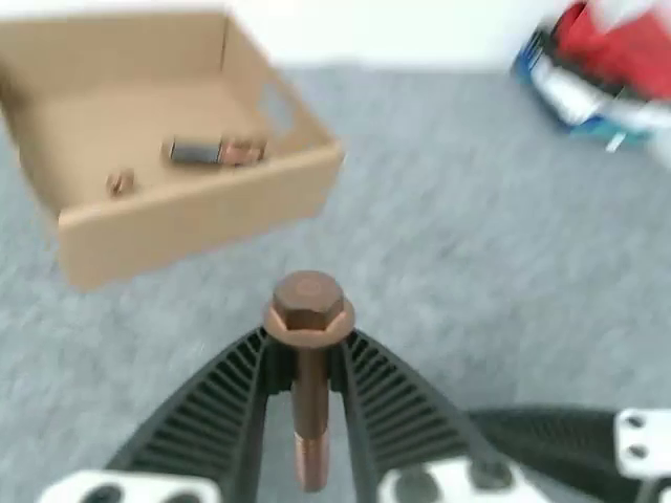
camera range to the copper bolt at (306,402) ... 13 cm.
real distance the copper bolt at (306,402) to the spot at (96,335) ... 20 cm.
depth at the spot at (181,348) ... 29 cm.
straight-line distance the spot at (658,314) to the spot at (610,154) ... 25 cm.
farthest of the spot at (96,335) and the spot at (658,314) ... The spot at (658,314).
